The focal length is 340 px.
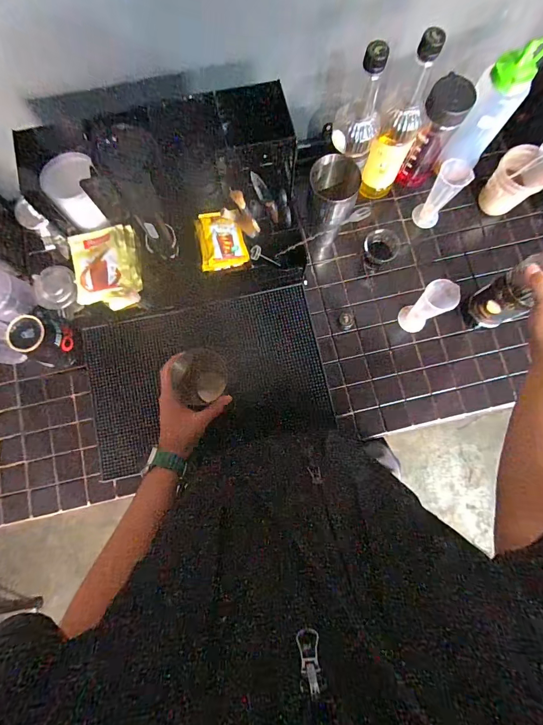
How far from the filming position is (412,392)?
642 mm

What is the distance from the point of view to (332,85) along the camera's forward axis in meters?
0.616

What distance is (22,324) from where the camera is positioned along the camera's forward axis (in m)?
0.573

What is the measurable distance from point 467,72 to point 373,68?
0.285 m

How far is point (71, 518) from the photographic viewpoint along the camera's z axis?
1441mm

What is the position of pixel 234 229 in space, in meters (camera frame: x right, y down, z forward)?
(-0.065, -0.231, 0.600)

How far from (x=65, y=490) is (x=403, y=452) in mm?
1262

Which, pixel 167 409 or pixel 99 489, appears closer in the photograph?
pixel 167 409

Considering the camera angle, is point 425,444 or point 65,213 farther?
point 425,444

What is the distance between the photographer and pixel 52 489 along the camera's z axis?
630mm

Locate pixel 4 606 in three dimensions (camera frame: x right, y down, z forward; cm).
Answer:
(-103.5, 94.4, 133.2)

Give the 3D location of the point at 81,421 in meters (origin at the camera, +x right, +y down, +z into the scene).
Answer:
(-0.356, 0.110, 0.645)

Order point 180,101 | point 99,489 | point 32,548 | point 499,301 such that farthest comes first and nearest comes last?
point 32,548 > point 99,489 > point 499,301 > point 180,101

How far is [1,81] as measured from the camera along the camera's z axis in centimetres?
68.9

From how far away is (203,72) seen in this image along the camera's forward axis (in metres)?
0.495

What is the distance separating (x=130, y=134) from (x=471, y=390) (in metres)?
0.705

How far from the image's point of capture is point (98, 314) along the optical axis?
0.648 meters

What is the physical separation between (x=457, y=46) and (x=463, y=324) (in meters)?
0.476

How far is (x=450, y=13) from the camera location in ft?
1.806

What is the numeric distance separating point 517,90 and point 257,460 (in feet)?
2.321

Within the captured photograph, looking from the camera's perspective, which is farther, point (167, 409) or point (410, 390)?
point (410, 390)

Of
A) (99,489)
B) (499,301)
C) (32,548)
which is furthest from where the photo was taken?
(32,548)

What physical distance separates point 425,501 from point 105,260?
1471 millimetres
